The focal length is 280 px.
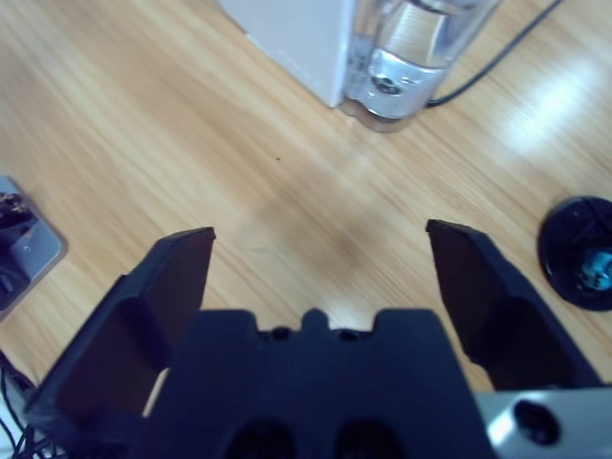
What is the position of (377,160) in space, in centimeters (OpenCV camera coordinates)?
(6.2, -8.2, 28.0)

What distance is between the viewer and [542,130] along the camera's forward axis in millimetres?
287

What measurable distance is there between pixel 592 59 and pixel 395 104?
0.262 meters

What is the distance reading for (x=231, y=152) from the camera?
0.278 metres

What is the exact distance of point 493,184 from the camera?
0.912ft

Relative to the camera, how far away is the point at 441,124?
28.6 cm

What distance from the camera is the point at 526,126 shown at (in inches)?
11.31

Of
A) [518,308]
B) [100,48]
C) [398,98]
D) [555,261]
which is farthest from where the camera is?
[100,48]

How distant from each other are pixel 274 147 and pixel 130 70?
173mm

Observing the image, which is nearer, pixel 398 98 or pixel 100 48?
pixel 398 98

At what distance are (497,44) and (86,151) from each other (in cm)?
43.9

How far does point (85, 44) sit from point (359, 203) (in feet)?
1.103

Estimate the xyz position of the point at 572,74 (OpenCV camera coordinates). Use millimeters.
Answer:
(280, -184, 297)

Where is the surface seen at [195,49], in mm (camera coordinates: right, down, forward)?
(-123, -202, 294)

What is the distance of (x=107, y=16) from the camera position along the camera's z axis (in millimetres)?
298

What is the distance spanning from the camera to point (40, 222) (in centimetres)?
25.6

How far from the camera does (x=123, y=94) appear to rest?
0.936ft

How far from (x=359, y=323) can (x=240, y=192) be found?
166 millimetres

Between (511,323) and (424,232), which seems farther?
(424,232)

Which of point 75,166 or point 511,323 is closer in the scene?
point 511,323

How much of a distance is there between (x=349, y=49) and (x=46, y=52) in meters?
0.330

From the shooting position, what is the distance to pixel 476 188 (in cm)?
27.7

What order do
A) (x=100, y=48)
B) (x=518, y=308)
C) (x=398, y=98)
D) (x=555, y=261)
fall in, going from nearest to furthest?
(x=518, y=308)
(x=398, y=98)
(x=555, y=261)
(x=100, y=48)
